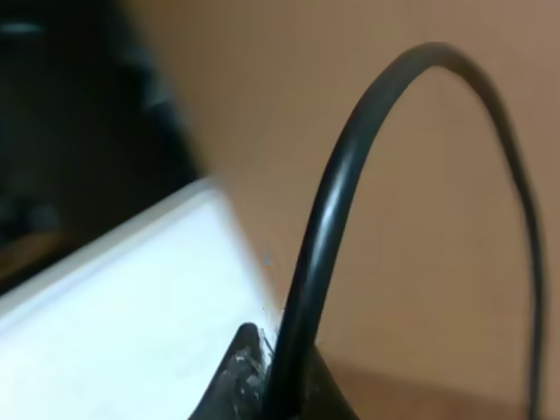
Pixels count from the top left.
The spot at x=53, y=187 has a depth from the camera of 5 feet.
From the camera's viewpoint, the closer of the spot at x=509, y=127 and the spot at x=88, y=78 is the spot at x=509, y=127.
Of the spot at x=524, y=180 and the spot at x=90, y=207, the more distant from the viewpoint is the spot at x=90, y=207.
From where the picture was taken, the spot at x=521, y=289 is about 2 feet away.
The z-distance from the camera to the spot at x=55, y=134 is 5 feet.
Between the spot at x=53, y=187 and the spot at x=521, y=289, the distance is 5 feet.
